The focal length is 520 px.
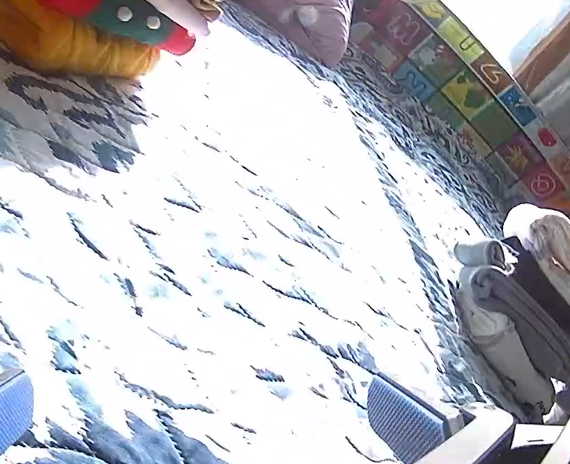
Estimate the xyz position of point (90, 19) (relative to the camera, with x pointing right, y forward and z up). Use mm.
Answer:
(-153, 379, 176)

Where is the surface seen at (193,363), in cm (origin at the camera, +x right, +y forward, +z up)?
(-5.3, 29.8, -7.7)

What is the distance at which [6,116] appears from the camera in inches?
12.45

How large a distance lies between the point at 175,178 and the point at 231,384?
188mm

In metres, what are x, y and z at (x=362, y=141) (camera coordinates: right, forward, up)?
(0.160, 1.042, 0.183)

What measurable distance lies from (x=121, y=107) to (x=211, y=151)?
0.107 m

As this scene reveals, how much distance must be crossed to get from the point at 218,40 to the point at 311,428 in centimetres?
71.1

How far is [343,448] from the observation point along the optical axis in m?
0.344

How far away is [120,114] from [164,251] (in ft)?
0.495

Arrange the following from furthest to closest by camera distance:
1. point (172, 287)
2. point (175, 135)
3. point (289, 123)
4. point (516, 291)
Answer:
point (289, 123)
point (516, 291)
point (175, 135)
point (172, 287)

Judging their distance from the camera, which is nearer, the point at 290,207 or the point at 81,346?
the point at 81,346

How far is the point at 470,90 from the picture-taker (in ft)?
6.126

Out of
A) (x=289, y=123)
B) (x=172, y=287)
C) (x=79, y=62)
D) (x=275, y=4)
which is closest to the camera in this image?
(x=172, y=287)

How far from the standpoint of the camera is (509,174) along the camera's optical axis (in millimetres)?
2015

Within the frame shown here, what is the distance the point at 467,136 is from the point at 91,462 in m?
2.006

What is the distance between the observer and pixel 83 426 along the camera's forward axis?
21.7 cm

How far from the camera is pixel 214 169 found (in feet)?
1.597

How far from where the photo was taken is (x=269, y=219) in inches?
19.43

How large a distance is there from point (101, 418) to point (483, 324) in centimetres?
60.0

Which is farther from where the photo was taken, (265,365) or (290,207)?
(290,207)

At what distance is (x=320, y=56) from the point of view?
1359mm

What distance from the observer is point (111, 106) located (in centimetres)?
42.7

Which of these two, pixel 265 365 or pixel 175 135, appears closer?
pixel 265 365
